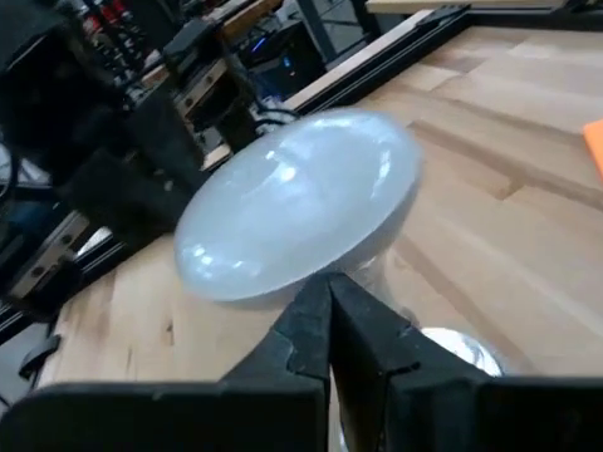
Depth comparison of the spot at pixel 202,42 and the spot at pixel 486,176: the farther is the spot at pixel 486,176.
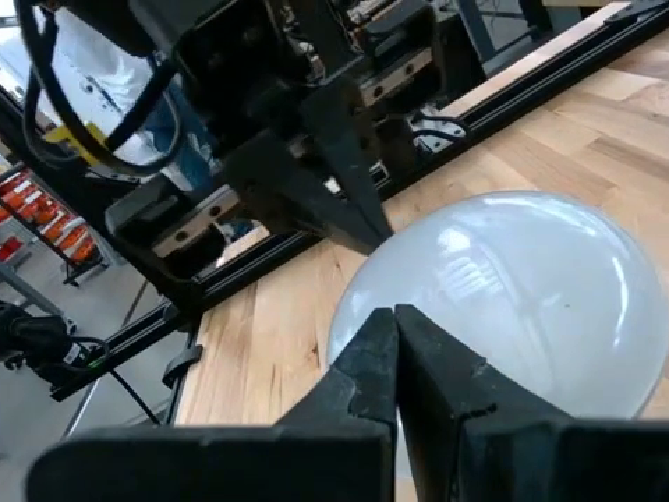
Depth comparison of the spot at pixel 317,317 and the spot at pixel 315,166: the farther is the spot at pixel 317,317.
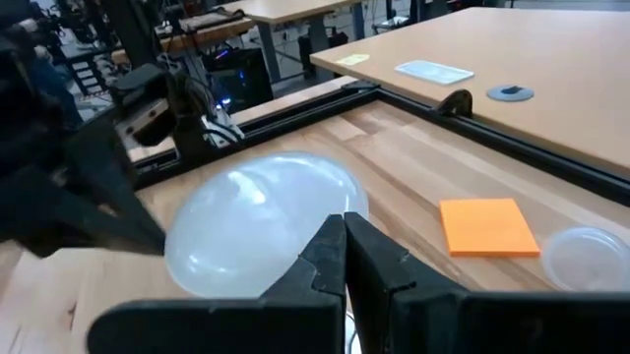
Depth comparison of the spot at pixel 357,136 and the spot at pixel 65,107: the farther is the spot at pixel 357,136.
